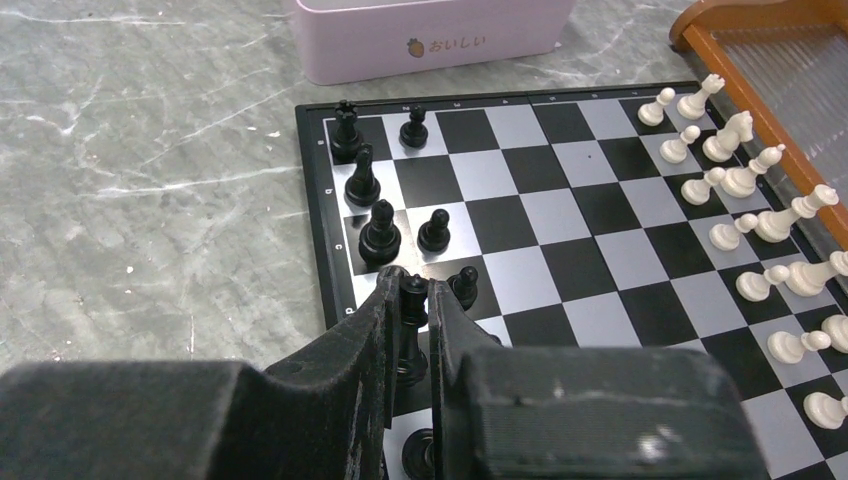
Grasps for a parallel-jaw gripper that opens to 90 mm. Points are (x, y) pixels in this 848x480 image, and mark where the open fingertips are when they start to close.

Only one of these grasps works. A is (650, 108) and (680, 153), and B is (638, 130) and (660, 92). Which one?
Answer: B

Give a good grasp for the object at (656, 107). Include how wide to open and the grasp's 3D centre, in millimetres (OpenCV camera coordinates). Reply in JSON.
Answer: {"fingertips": [[636, 91], [668, 133]], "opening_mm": 37, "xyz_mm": [143, -81, 279]}

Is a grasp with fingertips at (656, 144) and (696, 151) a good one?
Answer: Yes

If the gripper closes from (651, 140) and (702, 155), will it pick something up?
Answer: Yes

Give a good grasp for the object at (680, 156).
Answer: [[675, 166], [676, 133]]

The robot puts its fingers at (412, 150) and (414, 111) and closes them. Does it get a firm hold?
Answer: Yes

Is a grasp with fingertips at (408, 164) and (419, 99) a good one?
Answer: Yes

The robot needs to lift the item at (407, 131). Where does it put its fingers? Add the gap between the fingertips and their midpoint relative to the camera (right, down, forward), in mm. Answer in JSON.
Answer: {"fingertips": [[370, 118], [458, 143]], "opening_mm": 50, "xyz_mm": [-10, -59, 239]}

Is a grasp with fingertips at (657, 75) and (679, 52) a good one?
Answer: No

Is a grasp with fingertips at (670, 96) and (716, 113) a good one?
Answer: Yes

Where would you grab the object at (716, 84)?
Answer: [[693, 84], [695, 125]]

